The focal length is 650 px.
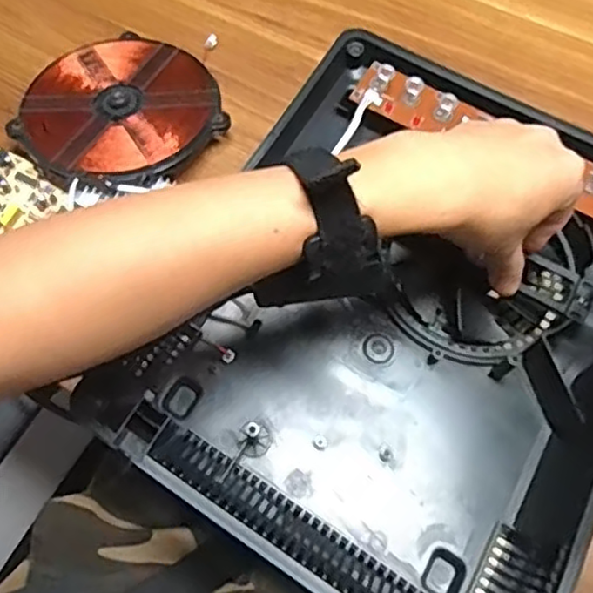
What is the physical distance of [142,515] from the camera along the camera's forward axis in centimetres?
54.1

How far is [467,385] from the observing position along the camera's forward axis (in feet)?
1.416

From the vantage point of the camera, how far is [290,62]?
1.802 ft

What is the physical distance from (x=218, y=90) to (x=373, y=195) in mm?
265

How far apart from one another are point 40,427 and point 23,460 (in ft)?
0.158

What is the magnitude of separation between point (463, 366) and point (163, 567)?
0.277 m

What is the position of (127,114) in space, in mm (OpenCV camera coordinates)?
(-133, -144, 491)

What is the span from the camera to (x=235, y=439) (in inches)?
16.36

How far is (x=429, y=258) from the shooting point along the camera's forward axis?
17.69 inches

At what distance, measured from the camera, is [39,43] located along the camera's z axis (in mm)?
545

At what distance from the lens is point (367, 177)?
12.06 inches

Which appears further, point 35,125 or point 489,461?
point 35,125

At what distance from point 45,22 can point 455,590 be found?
1.751 ft

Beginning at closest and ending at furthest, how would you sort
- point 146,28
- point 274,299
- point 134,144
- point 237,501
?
point 274,299 → point 237,501 → point 134,144 → point 146,28

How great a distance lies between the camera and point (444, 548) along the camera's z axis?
401 mm

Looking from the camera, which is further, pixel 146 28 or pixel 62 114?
pixel 146 28

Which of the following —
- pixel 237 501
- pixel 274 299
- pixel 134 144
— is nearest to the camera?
pixel 274 299

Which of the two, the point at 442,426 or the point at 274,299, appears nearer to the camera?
the point at 274,299

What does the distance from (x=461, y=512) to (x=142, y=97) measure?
0.365 metres

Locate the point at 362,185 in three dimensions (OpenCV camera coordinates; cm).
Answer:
(3.0, -5.3, 30.3)

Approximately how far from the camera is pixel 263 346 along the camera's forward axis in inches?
17.17

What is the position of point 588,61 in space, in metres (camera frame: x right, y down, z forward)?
(0.242, -0.199, 0.555)

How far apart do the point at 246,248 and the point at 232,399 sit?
16.5 centimetres
